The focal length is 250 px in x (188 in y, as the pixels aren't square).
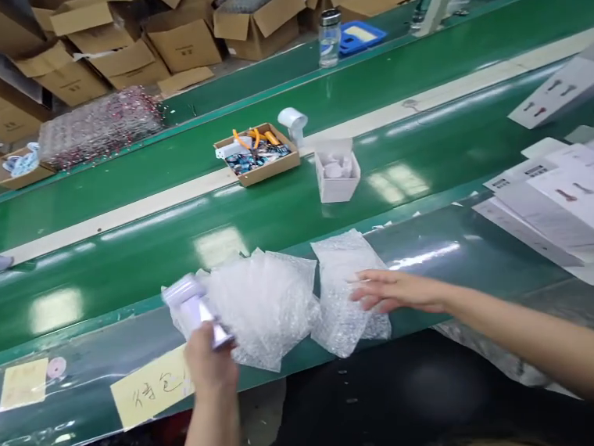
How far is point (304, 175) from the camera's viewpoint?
73.2 cm

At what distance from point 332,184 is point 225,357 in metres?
0.44

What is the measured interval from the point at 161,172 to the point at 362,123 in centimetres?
72.6

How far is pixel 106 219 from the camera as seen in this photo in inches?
26.77

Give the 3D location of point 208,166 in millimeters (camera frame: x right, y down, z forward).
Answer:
(-343, -288, 881)

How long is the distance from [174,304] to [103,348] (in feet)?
1.23

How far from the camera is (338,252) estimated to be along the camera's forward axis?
0.59 m

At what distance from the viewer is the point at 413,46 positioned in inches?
39.26

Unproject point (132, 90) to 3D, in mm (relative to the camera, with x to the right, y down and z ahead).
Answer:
(-630, -675, 794)

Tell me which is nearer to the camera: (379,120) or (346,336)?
(346,336)

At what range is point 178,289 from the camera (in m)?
0.40

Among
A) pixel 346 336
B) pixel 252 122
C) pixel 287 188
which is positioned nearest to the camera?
pixel 346 336

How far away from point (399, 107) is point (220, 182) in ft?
2.04

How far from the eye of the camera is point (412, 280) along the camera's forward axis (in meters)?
0.40

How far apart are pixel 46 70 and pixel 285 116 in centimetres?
276.3

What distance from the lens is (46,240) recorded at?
0.69m

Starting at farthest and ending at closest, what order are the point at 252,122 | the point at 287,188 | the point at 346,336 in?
the point at 252,122, the point at 287,188, the point at 346,336

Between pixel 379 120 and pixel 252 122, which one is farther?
pixel 252 122

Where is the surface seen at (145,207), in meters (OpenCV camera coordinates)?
(-0.467, -0.061, 0.681)

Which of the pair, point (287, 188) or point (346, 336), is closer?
point (346, 336)

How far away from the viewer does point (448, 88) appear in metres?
0.78

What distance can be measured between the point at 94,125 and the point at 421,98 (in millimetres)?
1126

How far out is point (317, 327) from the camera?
0.53m
